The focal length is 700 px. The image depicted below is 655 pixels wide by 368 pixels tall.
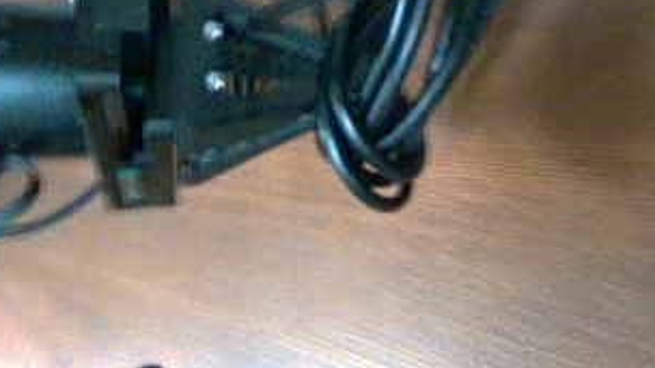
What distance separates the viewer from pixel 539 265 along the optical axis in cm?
24.8

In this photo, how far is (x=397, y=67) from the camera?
19.1 centimetres

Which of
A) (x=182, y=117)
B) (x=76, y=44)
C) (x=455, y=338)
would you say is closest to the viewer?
(x=76, y=44)

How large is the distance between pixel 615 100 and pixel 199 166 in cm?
15.3

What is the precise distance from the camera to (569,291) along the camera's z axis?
0.23 m

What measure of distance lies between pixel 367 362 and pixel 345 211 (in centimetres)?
7.6

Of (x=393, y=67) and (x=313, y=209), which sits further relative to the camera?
(x=313, y=209)

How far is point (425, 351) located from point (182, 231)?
0.23 m

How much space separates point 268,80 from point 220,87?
15 millimetres

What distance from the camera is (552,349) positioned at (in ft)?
0.77

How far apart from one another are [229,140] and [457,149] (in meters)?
0.10

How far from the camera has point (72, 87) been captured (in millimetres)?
227

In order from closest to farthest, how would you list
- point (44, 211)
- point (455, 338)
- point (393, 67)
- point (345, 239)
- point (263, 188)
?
point (393, 67) → point (455, 338) → point (345, 239) → point (263, 188) → point (44, 211)

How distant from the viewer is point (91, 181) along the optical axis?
624 mm

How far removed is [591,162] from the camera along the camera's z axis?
244 millimetres

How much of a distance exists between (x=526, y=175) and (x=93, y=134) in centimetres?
15.5

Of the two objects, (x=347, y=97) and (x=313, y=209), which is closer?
(x=347, y=97)

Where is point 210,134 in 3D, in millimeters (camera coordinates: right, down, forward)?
(-38, -17, 238)

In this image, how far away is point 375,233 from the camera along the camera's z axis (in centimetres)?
32.3

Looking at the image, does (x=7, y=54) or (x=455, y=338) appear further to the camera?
(x=455, y=338)

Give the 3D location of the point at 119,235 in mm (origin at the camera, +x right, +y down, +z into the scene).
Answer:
(-152, 38, 544)

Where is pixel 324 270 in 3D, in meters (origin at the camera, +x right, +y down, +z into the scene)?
(0.000, 0.041, 0.344)

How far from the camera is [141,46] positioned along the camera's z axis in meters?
0.22
